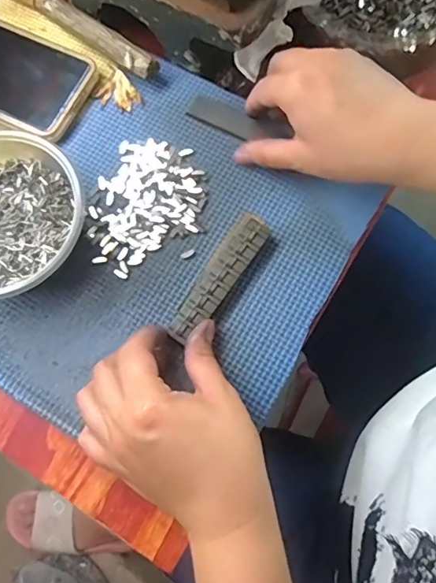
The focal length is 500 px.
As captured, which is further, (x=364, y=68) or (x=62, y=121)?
(x=62, y=121)

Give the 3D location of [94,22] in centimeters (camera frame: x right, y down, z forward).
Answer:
(-9.8, -21.2, 38.8)

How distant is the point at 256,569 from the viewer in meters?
0.262

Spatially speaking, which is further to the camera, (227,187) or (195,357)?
(227,187)

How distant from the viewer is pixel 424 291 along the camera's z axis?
0.461 metres

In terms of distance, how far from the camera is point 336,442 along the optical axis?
0.523 meters

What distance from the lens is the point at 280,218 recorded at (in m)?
0.360

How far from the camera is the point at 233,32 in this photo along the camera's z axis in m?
0.329

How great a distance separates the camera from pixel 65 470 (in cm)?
33.2

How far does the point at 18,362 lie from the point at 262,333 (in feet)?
0.547

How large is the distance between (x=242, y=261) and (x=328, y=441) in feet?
0.906

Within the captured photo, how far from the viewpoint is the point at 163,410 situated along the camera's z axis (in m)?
0.263

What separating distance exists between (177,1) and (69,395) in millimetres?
275

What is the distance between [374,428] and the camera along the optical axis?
40.6 centimetres

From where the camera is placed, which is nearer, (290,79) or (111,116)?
(290,79)

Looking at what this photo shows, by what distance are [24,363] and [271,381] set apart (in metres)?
0.167

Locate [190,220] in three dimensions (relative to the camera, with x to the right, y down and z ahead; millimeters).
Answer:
(-20, -52, 359)

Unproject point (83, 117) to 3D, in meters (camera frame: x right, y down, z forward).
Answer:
(-0.106, -0.136, 0.386)

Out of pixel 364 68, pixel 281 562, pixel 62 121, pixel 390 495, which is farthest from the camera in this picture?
pixel 62 121

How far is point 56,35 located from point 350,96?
0.853 feet

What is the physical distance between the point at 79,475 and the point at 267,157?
9.78 inches

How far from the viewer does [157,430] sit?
0.260 metres

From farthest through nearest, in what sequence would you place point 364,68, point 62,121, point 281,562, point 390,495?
point 62,121 > point 390,495 > point 364,68 > point 281,562
